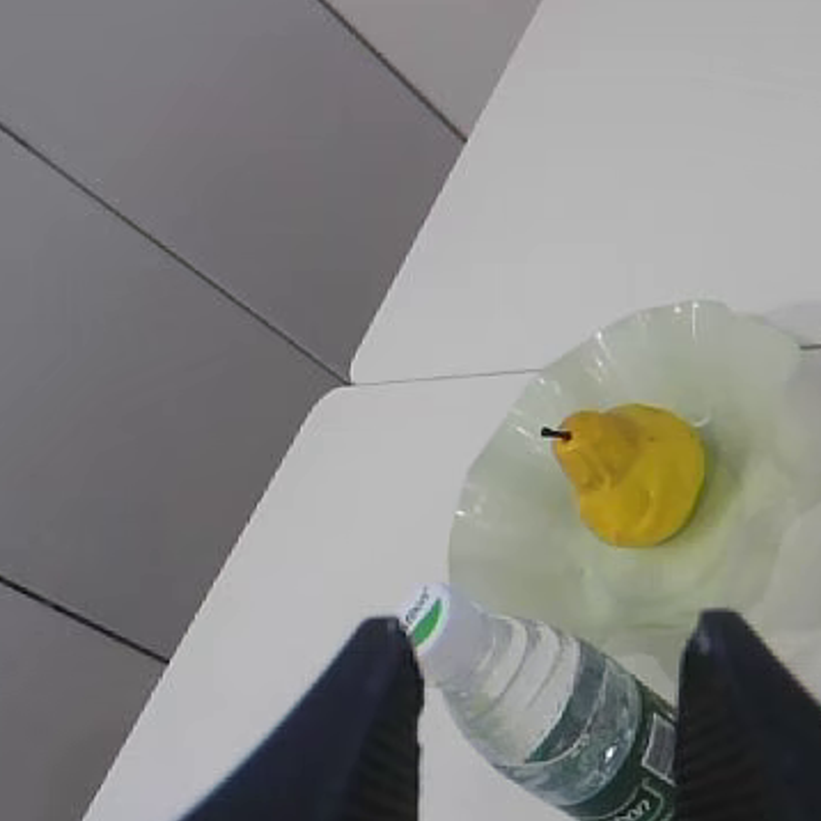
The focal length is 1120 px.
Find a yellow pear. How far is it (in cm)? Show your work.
Pixel: (631, 459)
Opposite edges: (610, 410), (667, 538)
Apparent size = √((667 - 610)² + (538 - 410)²) = 140 px
Physical size ≈ 7.1 cm
Depth = focal length × physical size / apparent size = 1120 × 7.1 / 140 = 56.8 cm
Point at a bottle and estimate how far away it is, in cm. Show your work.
Pixel: (551, 712)
Opposite edges: (513, 777), (594, 650)
Apparent size = √((594 - 513)² + (777 - 650)²) = 151 px
Physical size ≈ 5.5 cm
Depth = focal length × physical size / apparent size = 1120 × 5.5 / 151 = 40.8 cm
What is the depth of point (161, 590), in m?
1.344
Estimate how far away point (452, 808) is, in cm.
58.6
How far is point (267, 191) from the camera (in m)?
1.466
